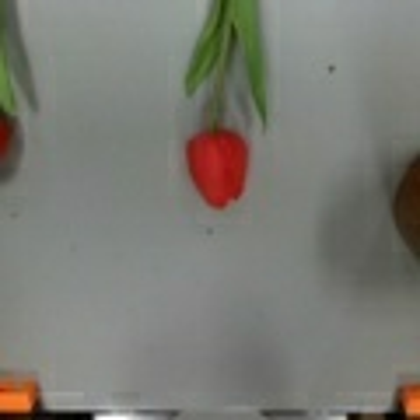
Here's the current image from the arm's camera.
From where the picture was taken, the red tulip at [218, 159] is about 28.9 centimeters away.
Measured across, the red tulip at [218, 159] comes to 3.1 centimeters.
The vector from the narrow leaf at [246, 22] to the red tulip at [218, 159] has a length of 7.0 centimeters.
